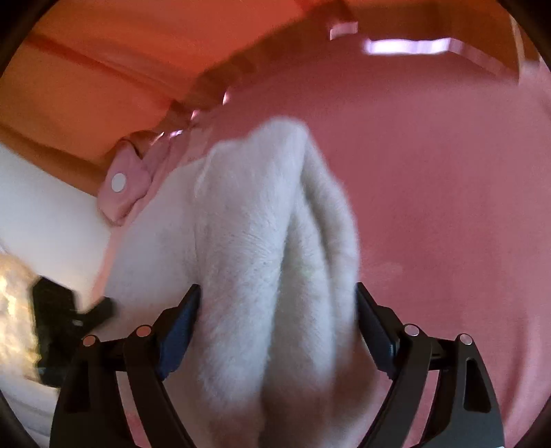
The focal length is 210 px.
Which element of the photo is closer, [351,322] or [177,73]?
[351,322]

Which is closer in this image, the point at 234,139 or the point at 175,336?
the point at 175,336

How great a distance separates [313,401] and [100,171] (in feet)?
2.234

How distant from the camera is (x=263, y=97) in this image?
284 mm

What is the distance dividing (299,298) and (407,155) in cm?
13.8

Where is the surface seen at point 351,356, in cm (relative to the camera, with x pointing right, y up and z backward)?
(4.1, -6.7, -9.6)

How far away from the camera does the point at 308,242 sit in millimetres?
122

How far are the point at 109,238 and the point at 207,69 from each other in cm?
58.8

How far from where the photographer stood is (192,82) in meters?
0.307

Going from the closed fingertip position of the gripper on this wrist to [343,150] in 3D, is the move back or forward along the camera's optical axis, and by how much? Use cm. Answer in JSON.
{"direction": "forward", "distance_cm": 4.8}

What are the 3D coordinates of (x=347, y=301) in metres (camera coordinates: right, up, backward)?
(0.039, -0.037, -0.106)

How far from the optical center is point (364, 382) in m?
0.092

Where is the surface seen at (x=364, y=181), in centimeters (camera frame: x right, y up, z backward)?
(7.2, 4.1, -15.7)

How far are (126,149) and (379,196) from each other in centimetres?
54.2

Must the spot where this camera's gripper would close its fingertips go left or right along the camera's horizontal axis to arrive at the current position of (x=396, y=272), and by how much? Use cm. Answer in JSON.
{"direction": "right", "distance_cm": 7.9}

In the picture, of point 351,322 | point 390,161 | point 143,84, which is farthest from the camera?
point 143,84

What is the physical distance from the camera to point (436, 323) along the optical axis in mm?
96

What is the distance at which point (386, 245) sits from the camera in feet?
0.435

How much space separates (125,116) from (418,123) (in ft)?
1.632

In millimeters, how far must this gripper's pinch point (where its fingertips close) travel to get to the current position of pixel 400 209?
103

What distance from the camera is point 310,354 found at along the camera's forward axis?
94mm

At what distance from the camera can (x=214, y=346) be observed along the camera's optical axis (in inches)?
3.61

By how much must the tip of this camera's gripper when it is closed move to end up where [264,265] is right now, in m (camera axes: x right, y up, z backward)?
(-0.007, 0.019, 0.019)

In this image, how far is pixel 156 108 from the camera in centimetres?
33.6

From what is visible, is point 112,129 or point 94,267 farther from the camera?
point 94,267

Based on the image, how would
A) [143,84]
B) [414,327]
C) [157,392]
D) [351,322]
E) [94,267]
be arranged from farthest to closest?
[94,267], [143,84], [351,322], [414,327], [157,392]
